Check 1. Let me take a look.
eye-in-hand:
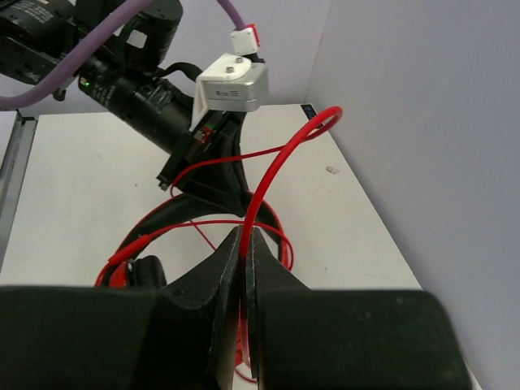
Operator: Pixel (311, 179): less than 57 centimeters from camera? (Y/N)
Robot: N
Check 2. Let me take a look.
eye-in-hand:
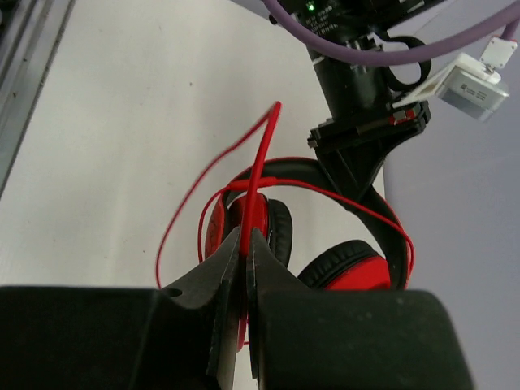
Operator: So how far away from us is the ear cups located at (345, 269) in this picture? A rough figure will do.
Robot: 22 centimeters
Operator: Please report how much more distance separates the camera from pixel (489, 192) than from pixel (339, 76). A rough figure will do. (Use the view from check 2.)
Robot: 28 centimeters
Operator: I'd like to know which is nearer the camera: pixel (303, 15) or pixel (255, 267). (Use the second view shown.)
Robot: pixel (255, 267)
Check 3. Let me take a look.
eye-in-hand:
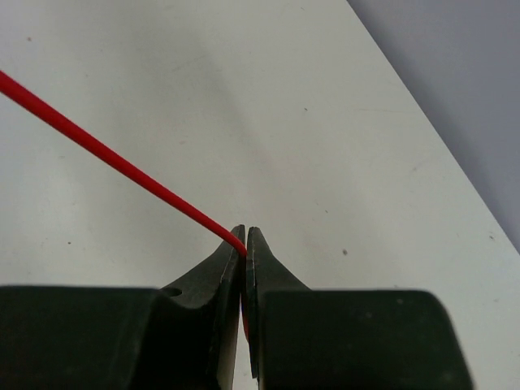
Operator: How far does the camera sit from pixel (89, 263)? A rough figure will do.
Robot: 36 centimeters
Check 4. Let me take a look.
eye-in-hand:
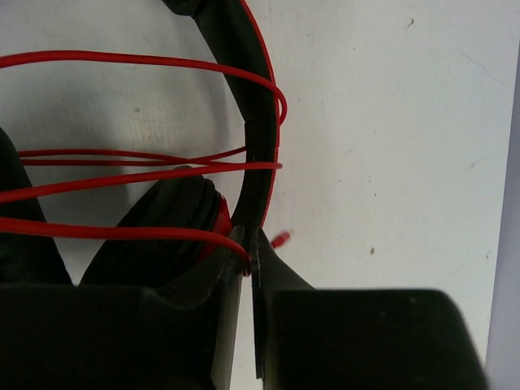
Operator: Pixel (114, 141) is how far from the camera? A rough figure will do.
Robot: 19 centimeters
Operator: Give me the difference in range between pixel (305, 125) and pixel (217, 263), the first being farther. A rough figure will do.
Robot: 13 centimeters
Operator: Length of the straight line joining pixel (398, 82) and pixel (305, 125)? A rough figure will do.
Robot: 10 centimeters
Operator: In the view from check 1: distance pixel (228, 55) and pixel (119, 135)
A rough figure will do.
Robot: 57 centimeters
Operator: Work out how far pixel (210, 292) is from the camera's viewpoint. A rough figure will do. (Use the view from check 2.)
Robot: 7 centimeters
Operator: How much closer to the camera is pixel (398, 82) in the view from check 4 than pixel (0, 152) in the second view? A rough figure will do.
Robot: 14 centimeters
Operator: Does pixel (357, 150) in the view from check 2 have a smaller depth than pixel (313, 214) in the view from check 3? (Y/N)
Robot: Y
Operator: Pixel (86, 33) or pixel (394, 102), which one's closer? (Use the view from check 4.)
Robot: pixel (86, 33)
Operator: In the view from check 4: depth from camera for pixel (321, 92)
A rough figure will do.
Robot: 24 centimeters
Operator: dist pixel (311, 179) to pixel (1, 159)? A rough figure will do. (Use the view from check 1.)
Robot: 65 centimeters
